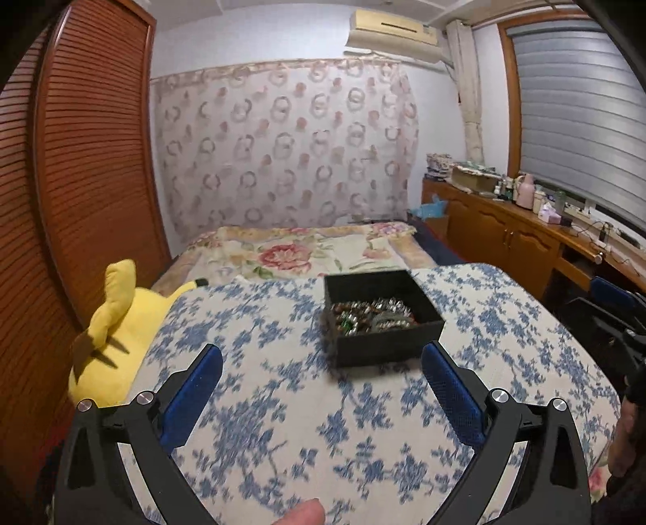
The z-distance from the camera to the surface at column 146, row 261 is 96.0 centimeters.
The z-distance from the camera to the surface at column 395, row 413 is 22.0 centimeters.
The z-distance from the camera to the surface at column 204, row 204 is 195.2 centimeters.
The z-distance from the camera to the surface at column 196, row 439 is 18.7 centimeters.
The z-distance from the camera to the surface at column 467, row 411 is 6.3 centimeters.
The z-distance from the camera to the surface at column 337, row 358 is 26.5 centimeters.
